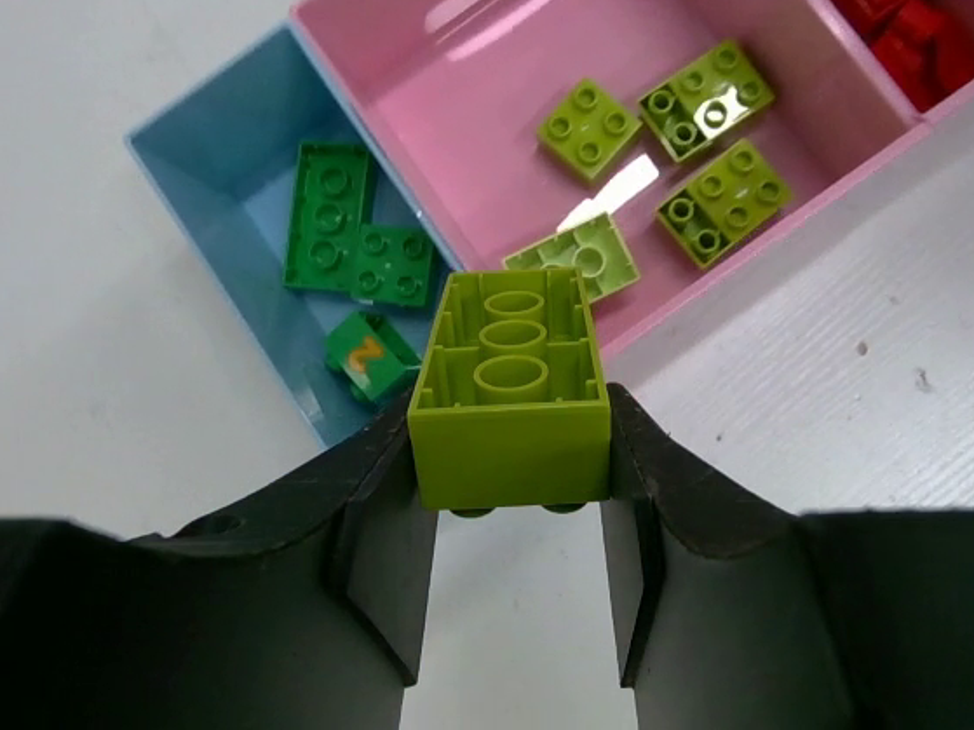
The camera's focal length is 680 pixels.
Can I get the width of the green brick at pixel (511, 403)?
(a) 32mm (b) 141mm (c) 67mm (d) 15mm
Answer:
(a)
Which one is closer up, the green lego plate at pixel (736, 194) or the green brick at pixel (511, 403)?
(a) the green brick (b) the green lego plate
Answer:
(a)
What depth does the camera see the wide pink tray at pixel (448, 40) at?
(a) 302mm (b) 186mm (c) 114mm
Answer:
(a)
